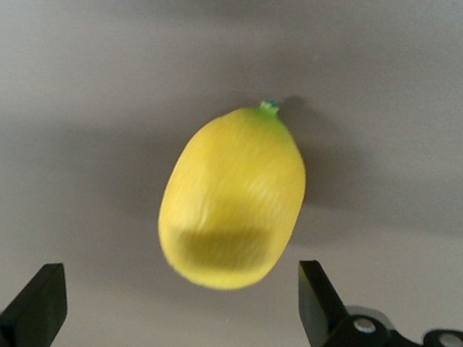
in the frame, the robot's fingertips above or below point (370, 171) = below
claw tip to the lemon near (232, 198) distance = 36 millimetres
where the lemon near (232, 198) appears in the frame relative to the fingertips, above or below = above
